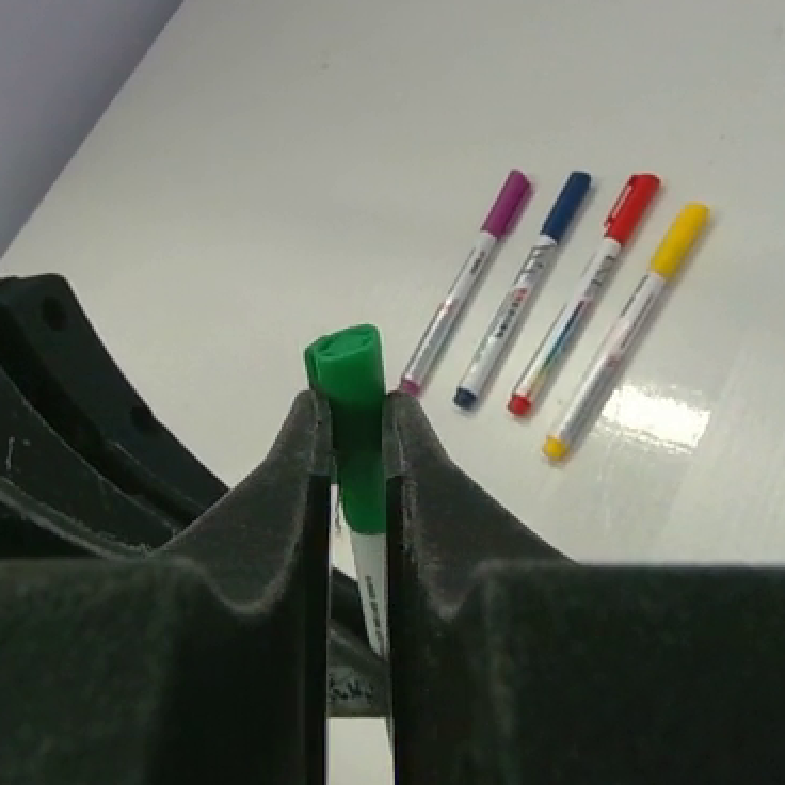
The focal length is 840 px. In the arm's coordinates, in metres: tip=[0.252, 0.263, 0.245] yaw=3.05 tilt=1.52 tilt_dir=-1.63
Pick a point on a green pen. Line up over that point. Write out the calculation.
Green pen: pixel (344, 365)
Going straight down, the gripper lands at: (359, 411)
Gap right in the image ≈ 0.004 m
Gap up in the image ≈ 0.001 m
Image right, in the arm's axes = (cos(yaw), sin(yaw)) = (cos(3.05), sin(3.05)) = (-0.996, 0.091)
Image up, in the arm's axes = (-sin(yaw), cos(yaw)) = (-0.091, -0.996)
Move = gap right × image right + gap up × image up = 0.004 × (-0.996, 0.091) + 0.001 × (-0.091, -0.996) = (-0.004, -0.001) m
Goal = tip + move = (0.252, 0.263) + (-0.004, -0.001) = (0.248, 0.262) m
Distance to move = √((-0.004)² + (-0.001)²) = 0.004 m
Already lined up (within 0.02 m)? 0.004 < 0.02, so yes
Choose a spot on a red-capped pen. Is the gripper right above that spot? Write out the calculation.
Red-capped pen: pixel (630, 205)
Going straight down, the gripper lands at: (359, 411)
Gap right in the image ≈ 0.030 m
Gap up in the image ≈ 0.218 m
Image right, in the arm's axes = (cos(yaw), sin(yaw)) = (cos(3.05), sin(3.05)) = (-0.996, 0.091)
Image up, in the arm's axes = (-sin(yaw), cos(yaw)) = (-0.091, -0.996)
Move = gap right × image right + gap up × image up = 0.030 × (-0.996, 0.091) + 0.218 × (-0.091, -0.996) = (-0.050, -0.214) m
Goal = tip + move = (0.252, 0.263) + (-0.050, -0.214) = (0.202, 0.049) m
Distance to move = √((-0.050)² + (-0.214)²) = 0.220 m
Lined up (within 0.02 m)? 0.220 ≥ 0.02, so no
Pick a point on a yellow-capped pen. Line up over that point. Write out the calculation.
Yellow-capped pen: pixel (690, 220)
Going straight down, the gripper lands at: (359, 411)
Gap right in the image ≈ 0.055 m
Gap up in the image ≈ 0.198 m
Image right, in the arm's axes = (cos(yaw), sin(yaw)) = (cos(3.05), sin(3.05)) = (-0.996, 0.091)
Image up, in the arm's axes = (-sin(yaw), cos(yaw)) = (-0.091, -0.996)
Move = gap right × image right + gap up × image up = 0.055 × (-0.996, 0.091) + 0.198 × (-0.091, -0.996) = (-0.073, -0.192) m
Goal = tip + move = (0.252, 0.263) + (-0.073, -0.192) = (0.179, 0.071) m
Distance to move = √((-0.073)² + (-0.192)²) = 0.205 m
Already lined up (within 0.02 m)? 0.205 ≥ 0.02, so no
